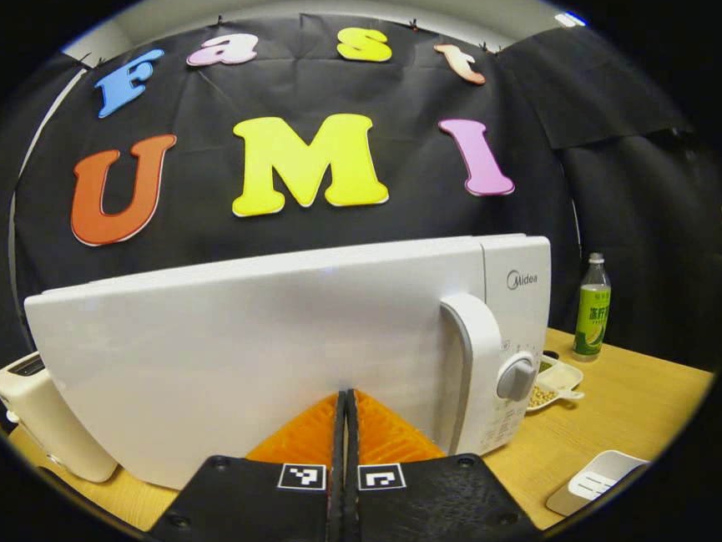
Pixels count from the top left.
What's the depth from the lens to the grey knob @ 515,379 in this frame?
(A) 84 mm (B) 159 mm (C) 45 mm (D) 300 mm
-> B
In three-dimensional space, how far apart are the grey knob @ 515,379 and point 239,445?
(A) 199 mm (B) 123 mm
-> A
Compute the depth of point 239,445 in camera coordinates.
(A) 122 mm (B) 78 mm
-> A
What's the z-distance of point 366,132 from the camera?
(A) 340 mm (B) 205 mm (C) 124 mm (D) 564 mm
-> D
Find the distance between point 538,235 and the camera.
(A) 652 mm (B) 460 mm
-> A
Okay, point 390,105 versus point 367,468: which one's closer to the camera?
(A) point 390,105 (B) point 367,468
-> B
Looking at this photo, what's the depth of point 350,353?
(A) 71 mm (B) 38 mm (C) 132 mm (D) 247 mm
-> C
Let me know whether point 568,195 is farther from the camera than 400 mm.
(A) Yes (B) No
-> A
